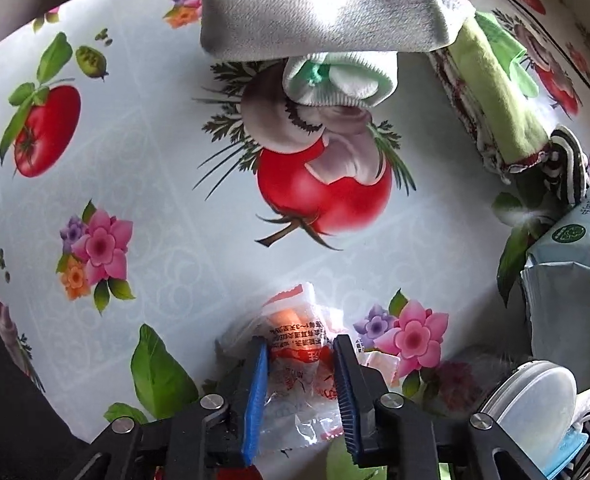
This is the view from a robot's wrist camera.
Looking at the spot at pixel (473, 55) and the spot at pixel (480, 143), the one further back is the spot at pixel (480, 143).
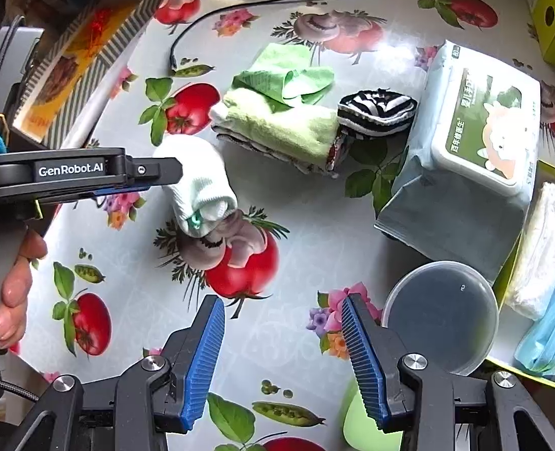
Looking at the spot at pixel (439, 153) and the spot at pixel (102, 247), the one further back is the spot at pixel (102, 247).
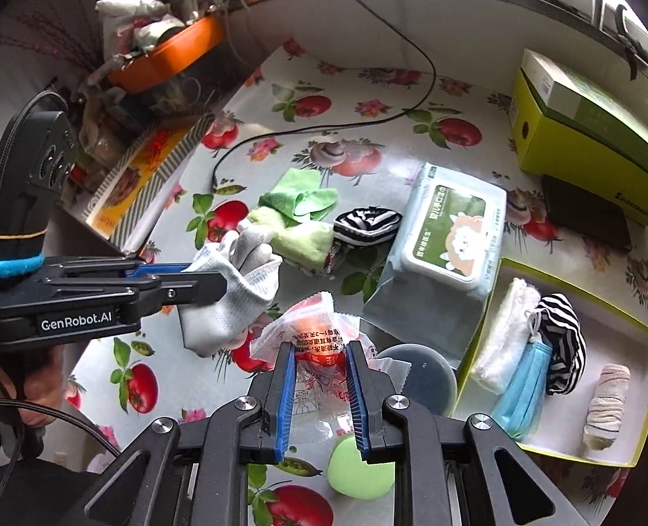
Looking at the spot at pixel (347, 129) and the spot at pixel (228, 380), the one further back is the spot at pixel (347, 129).
